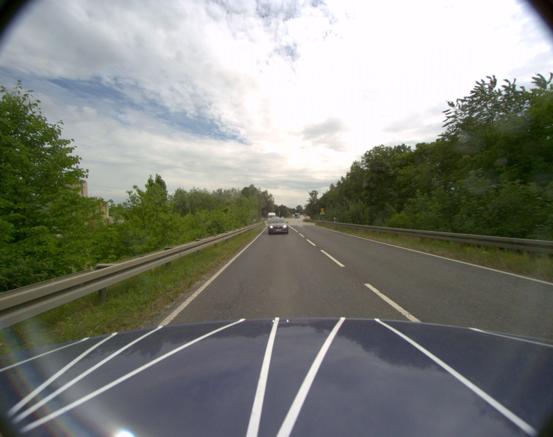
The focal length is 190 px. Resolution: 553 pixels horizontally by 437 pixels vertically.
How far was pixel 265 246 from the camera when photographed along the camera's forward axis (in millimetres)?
11115

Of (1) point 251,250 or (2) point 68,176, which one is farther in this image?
(1) point 251,250

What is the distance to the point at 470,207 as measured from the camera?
10443mm

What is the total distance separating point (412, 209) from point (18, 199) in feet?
60.1

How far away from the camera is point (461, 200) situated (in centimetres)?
1008

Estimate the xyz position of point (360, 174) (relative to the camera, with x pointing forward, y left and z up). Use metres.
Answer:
(30.08, -12.89, 7.12)

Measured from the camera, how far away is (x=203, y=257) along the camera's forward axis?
23.0ft

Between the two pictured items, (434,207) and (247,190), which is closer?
(434,207)

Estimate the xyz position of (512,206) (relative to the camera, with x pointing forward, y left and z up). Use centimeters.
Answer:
(759, -917, 56)

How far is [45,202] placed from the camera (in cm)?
450

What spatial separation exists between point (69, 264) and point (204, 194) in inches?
888

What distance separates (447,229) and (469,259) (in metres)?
4.40

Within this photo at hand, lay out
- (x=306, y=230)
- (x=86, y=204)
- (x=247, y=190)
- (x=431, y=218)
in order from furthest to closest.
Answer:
1. (x=247, y=190)
2. (x=306, y=230)
3. (x=431, y=218)
4. (x=86, y=204)

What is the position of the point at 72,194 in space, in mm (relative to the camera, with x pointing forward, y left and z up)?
(5370, 5660, 730)

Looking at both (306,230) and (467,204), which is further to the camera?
(306,230)

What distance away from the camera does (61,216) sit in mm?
4825

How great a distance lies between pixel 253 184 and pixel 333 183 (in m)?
30.5

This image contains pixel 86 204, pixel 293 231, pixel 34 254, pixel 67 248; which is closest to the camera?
pixel 34 254

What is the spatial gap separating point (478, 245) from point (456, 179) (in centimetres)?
1164

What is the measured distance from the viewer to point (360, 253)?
8424 millimetres

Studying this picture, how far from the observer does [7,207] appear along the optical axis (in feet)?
12.8

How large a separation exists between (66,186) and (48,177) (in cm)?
89

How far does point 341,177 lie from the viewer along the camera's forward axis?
4642 cm
